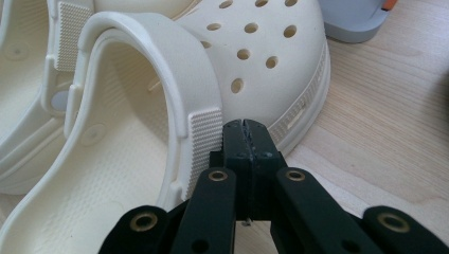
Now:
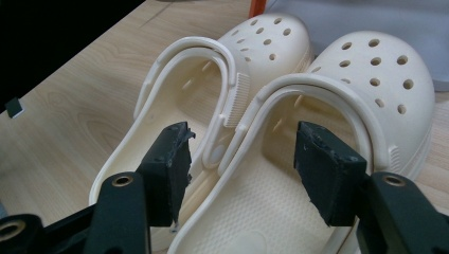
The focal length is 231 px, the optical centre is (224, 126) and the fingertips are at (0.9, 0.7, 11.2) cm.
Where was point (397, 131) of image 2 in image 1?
[254, 90]
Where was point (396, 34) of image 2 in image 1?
out of view
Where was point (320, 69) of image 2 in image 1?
[197, 10]
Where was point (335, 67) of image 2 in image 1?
[213, 8]
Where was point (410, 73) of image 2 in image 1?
[295, 17]
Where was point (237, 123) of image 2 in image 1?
[74, 69]
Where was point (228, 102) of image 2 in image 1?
[55, 39]
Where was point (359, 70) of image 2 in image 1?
[238, 12]
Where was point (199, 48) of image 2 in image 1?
out of view
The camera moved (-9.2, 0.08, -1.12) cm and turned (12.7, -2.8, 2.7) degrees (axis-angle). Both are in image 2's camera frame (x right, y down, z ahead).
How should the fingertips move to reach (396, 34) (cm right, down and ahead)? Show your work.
In image 1: out of view, so can't triangulate
Depth ~ 25.1 cm
Right of the camera ~ 19.0 cm
Down from the camera ~ -10.2 cm
From the fingertips = (right, down, depth) - fingertips = (19.0, -10.2, 25.1) - (0.9, 0.7, 11.2) = (18.1, -10.9, 13.9) cm
Between the fingers? no
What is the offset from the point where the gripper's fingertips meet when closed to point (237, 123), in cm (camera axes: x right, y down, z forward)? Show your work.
In image 1: (74, 69)
Lens distortion: small
Corrected for the turn = (74, 69) rotated by (-12.7, 2.8, -2.7) degrees = (92, 129)
Shift in x = 92 - 237 = -145 px
Pixels from centre = 92 - 224 = -132 px
Depth = (focal length * move right - pixels from centre * move ahead) / shift = (231 * (-9.2) - (-132) * (-1.12)) / (-145) = (-2125.2 - 147.84) / (-145) = -2273.04 / (-145) = 15.7 cm
Right of the camera = (x - centre x) * depth / focal length = (237 - 224) * 15.7 / 231 = 0.9 cm
Down from the camera = (y - centre y) * depth / focal length = (123 - 126) * 15.7 / 231 = -0.2 cm
From the fingertips = (right, down, depth) - fingertips = (0.9, -0.2, 15.7) - (0.9, 0.7, 11.2) = (0.0, -0.9, 4.5) cm
Between the fingers? no
